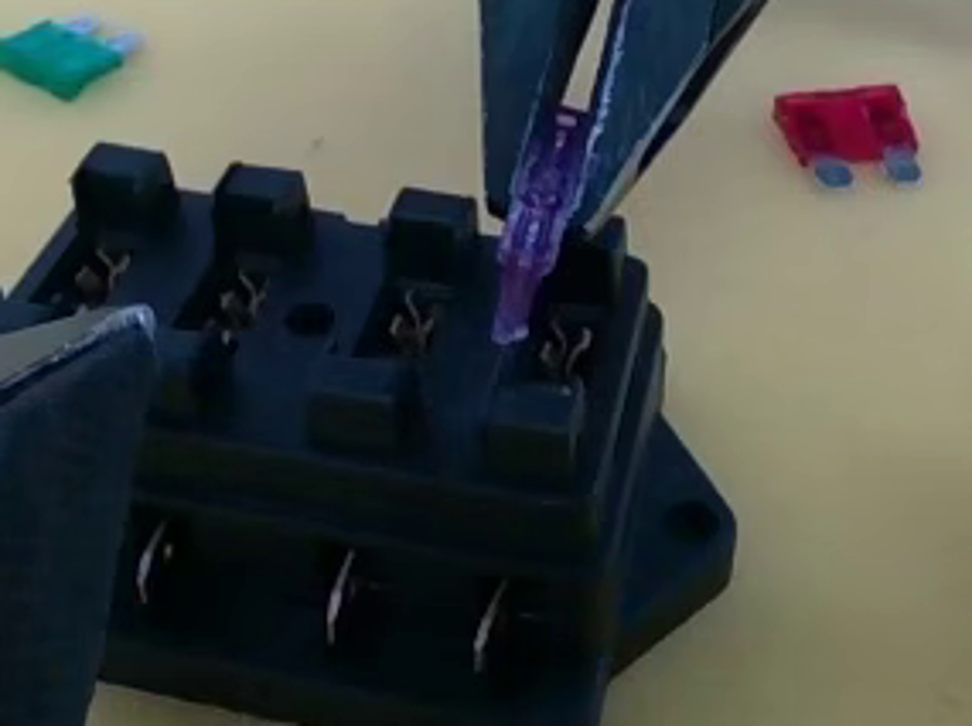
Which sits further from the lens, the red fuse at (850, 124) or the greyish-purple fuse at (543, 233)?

The red fuse.

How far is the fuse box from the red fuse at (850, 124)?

Around 11.6cm.

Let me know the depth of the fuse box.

Around 12.2cm.

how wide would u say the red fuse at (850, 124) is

Around 2.1cm.

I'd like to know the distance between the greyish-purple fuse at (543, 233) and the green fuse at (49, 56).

Around 12.9cm.

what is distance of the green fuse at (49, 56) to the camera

Around 22.2cm.

